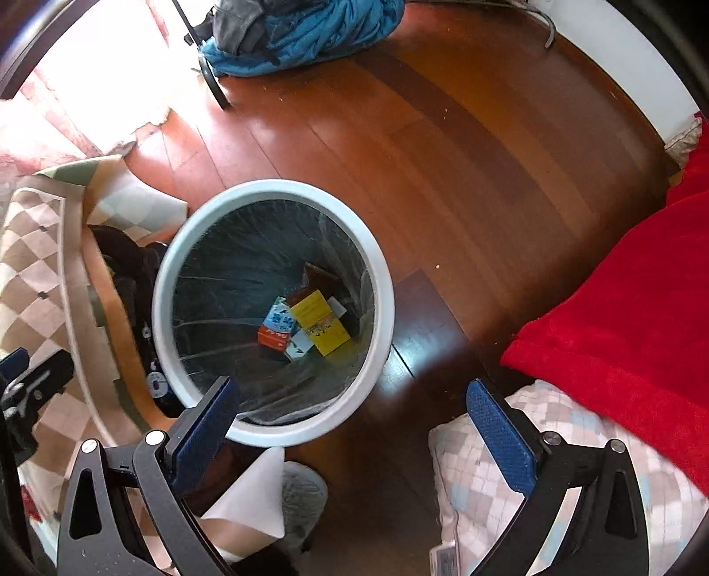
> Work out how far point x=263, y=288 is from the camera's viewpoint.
~418 mm
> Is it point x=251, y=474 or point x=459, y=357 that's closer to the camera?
Point x=251, y=474
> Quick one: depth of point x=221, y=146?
~573 mm
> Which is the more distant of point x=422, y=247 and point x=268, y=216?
Point x=422, y=247
